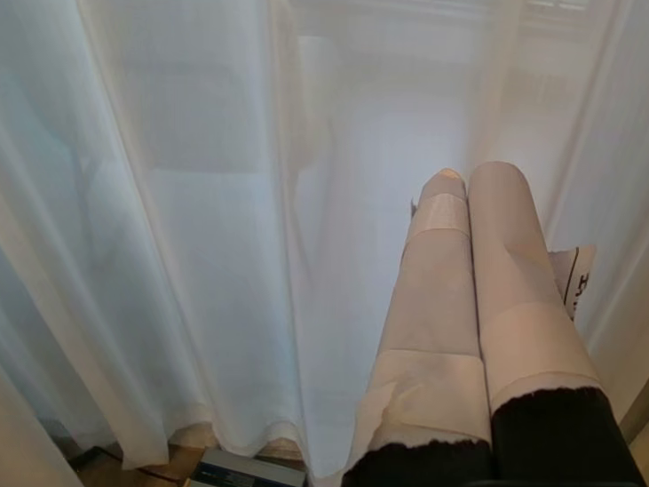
**Of the two, point [375, 257] and point [273, 451], which one is farther back?**
Point [273, 451].

**Of the two, point [415, 174] and the small grey power box @ [244, 484], which one is farther back?**
The small grey power box @ [244, 484].

**Of the two, point [234, 419] and point [611, 368], which one is farther back?**
Point [234, 419].

